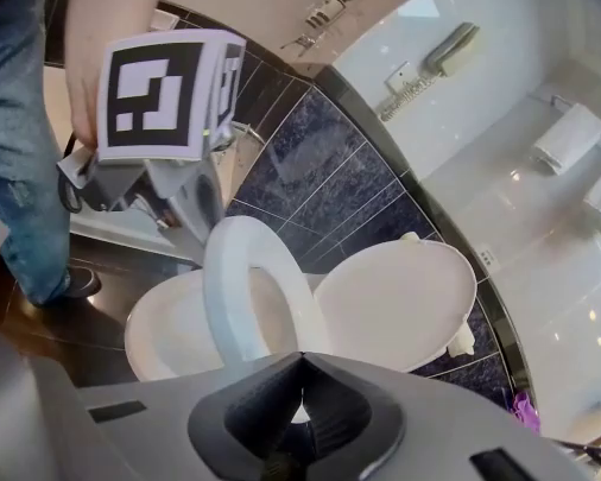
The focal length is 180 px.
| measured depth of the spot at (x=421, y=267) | 0.420 metres |
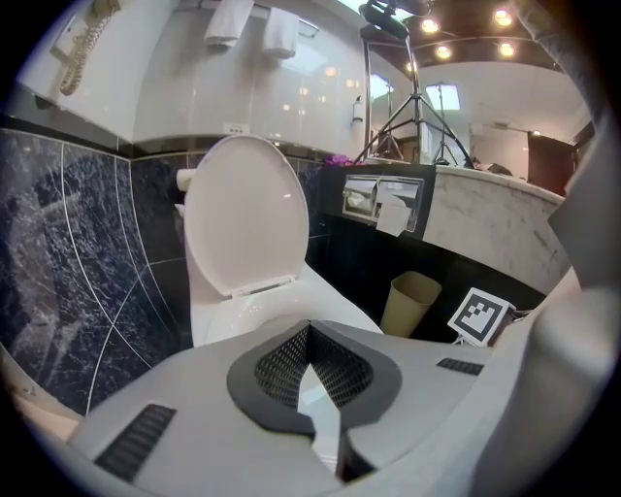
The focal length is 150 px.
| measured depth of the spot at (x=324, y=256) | 0.946 metres |
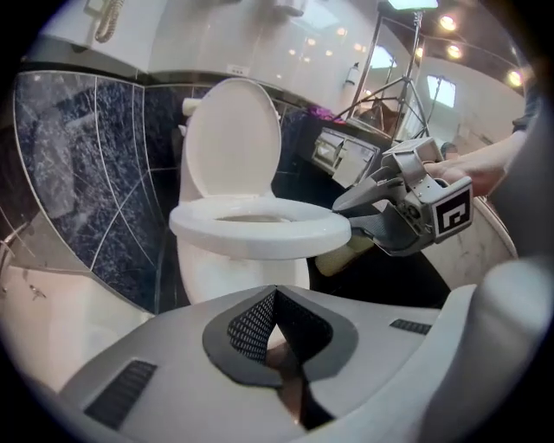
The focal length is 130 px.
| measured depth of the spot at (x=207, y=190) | 0.458 metres |
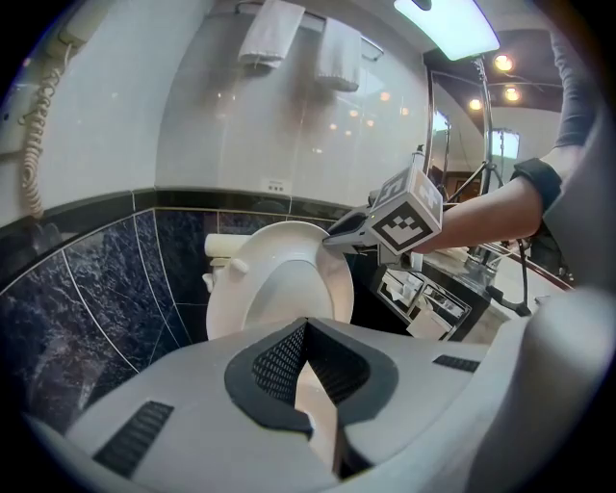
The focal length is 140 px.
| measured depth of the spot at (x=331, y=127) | 0.430 metres |
